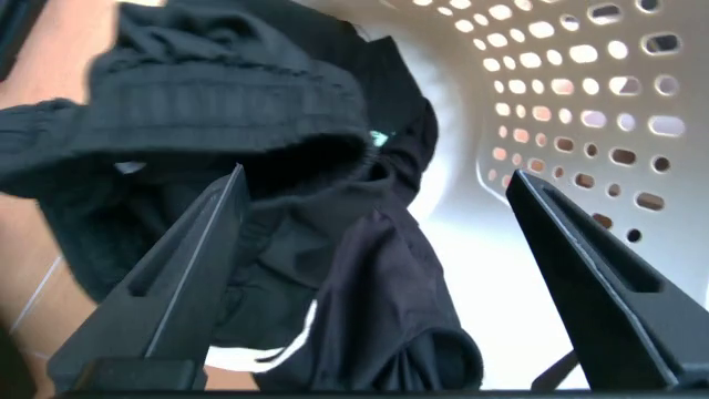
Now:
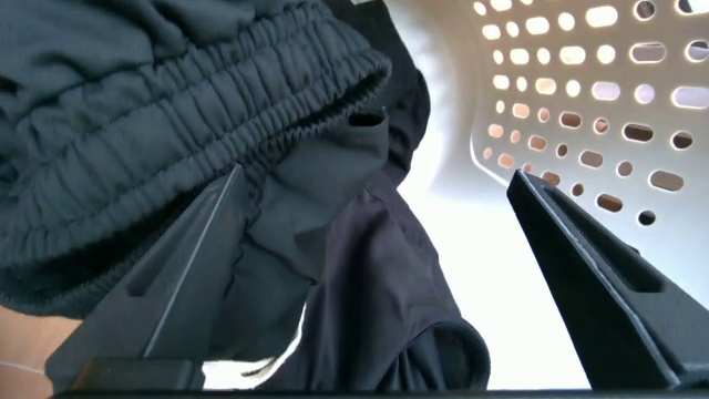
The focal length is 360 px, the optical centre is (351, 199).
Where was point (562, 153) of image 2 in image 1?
[558, 175]
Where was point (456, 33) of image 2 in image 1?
[460, 65]
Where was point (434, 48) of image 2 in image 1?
[441, 78]
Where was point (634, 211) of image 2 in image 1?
[622, 228]
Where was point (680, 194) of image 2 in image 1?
[662, 213]
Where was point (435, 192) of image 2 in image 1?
[444, 211]
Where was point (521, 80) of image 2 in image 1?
[520, 107]
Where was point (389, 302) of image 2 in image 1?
[390, 308]
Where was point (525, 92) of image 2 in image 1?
[524, 118]
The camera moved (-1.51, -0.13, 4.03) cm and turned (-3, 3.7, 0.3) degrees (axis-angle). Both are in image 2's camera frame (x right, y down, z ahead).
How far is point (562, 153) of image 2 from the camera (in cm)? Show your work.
In image 1: (558, 175)
Lens distortion: small
With the camera's turn undone = (558, 175) rotated by (3, -3.7, -0.3) degrees = (529, 156)
Parallax in x = 529 - 562 = -33 px
Pixels from centre = 529 - 351 = 178 px
Depth = (focal length × move right - pixels from centre × move ahead) / parallax = (360 × (-1.51) - 178 × 4.03) / (-33) = (-543.6 - 717.34) / (-33) = -1260.94 / (-33) = 38.2 cm
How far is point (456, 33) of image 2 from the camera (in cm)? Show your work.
In image 1: (460, 65)
Lens distortion: small
With the camera's turn undone = (460, 65) rotated by (3, -3.7, -0.3) degrees = (436, 45)
Parallax in x = 436 - 456 = -20 px
Pixels from centre = 436 - 351 = 85 px
Depth = (focal length × move right - pixels from centre × move ahead) / parallax = (360 × (-1.51) - 85 × 4.03) / (-20) = (-543.6 - 342.55) / (-20) = -886.15 / (-20) = 44.3 cm
